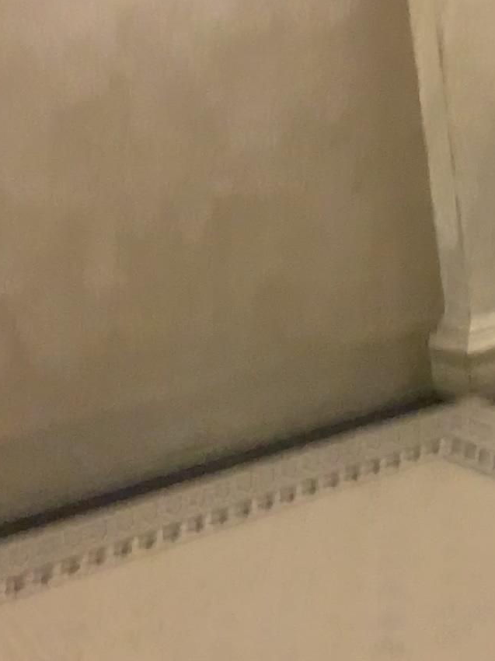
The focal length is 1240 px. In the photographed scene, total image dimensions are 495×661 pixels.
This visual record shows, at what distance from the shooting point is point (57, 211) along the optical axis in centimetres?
419

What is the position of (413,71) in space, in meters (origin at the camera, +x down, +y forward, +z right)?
(-0.99, 4.64, 0.63)

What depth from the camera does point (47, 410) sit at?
430 cm

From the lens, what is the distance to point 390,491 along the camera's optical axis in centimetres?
374

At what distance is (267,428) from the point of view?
4658mm

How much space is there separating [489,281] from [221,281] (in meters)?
1.11

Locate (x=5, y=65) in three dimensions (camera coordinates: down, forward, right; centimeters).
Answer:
(-86, 404, -78)

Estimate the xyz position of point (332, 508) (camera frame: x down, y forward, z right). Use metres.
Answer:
(0.53, 3.67, 0.25)

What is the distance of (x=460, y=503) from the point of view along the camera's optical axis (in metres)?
3.56

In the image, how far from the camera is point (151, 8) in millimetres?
4215

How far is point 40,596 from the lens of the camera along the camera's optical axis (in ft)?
11.1

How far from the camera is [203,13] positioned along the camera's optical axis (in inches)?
169

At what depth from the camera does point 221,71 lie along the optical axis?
14.3 feet
